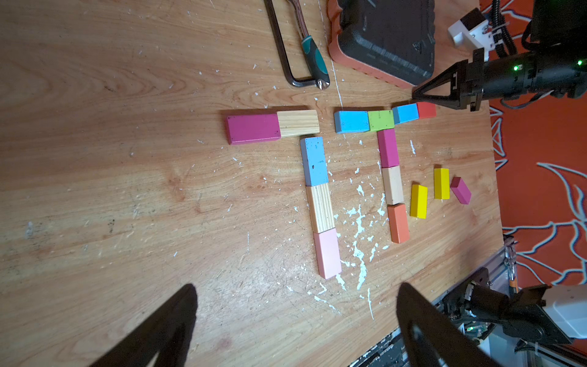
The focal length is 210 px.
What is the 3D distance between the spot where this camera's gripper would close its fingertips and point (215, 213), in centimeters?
16.0

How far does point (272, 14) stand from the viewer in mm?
263

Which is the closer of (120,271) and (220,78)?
(120,271)

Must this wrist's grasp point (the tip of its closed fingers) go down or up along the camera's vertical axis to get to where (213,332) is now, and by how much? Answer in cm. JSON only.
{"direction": "down", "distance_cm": 10.6}

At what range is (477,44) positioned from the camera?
0.360m

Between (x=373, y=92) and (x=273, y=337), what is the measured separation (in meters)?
0.372

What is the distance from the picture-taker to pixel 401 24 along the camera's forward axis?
306 mm

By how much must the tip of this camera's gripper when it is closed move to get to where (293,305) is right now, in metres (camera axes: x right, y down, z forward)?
(-0.005, 0.105, 0.173)

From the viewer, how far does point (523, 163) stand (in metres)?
0.586

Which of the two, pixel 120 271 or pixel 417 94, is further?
pixel 417 94

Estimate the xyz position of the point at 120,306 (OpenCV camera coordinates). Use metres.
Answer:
(-0.160, 0.110, 0.187)

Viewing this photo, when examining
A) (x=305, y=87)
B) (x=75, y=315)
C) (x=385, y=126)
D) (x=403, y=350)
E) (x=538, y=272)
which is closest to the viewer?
(x=75, y=315)

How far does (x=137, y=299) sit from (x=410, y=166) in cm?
43.7

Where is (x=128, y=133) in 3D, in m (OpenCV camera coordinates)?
(-0.158, -0.039, 0.193)

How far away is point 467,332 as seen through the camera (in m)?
0.468

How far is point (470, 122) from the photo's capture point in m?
0.515

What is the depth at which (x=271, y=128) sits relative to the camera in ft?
0.805

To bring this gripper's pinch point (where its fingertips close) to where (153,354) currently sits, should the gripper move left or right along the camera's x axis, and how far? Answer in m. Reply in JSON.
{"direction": "left", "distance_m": 0.049}

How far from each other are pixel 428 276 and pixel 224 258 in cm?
39.8

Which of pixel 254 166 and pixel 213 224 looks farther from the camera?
pixel 254 166

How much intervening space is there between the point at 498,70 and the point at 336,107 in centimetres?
25.9

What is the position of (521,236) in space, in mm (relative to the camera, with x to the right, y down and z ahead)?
(673, 167, 613)

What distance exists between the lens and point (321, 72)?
278 mm

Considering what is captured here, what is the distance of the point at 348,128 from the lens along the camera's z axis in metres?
0.307

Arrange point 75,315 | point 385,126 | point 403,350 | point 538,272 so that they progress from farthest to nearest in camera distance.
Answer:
point 538,272 > point 403,350 > point 385,126 > point 75,315

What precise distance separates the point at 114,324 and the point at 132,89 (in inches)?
7.97

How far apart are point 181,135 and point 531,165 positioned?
85.7cm
